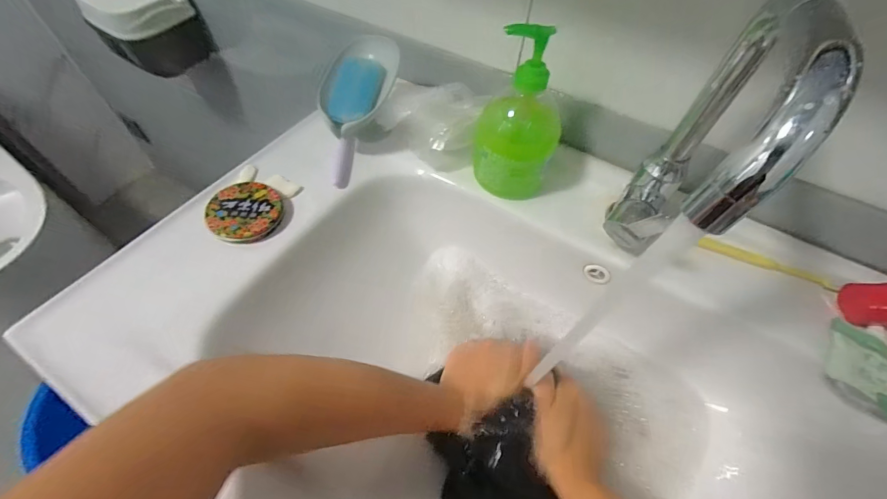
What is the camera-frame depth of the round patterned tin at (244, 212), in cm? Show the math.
Edges: (204, 212), (284, 212)
Actual span across the line of sight ≈ 8.2 cm
Span in the image = 284 − 204 = 80 px
Focal length ≈ 380 px
Distance from the camera = focal length × actual span / span in the image = 380 × 8.2 / 80 = 38.9 cm
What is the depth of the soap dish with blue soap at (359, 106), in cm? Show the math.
Edges: (397, 45), (333, 185)
Actual span across the line of sight ≈ 17.7 cm
Span in the image = √((397 − 333)² + (185 − 45)²) = 154 px
Distance from the camera = focal length × actual span / span in the image = 380 × 17.7 / 154 = 43.7 cm
